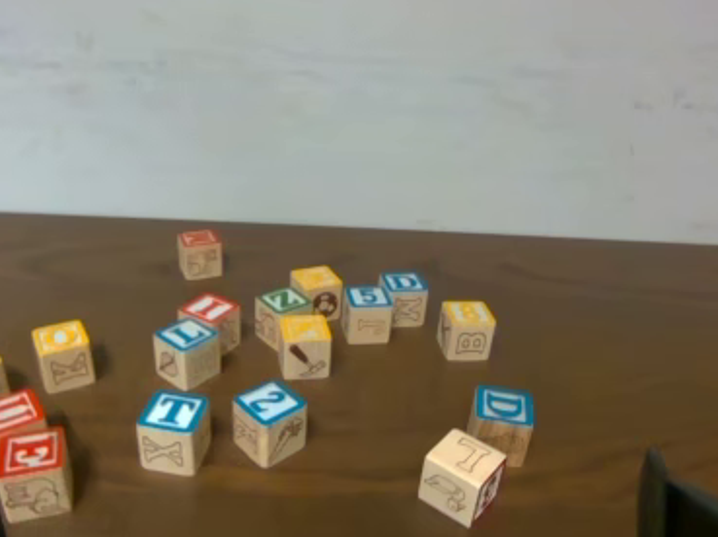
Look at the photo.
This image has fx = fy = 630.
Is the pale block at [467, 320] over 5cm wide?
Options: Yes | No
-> No
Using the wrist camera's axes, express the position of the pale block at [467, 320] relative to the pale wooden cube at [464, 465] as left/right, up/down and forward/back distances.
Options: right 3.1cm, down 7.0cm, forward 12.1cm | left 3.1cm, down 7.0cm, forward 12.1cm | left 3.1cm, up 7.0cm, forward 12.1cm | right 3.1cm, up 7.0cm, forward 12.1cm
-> right 3.1cm, up 7.0cm, forward 12.1cm
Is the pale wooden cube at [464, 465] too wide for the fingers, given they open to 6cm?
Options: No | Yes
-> No
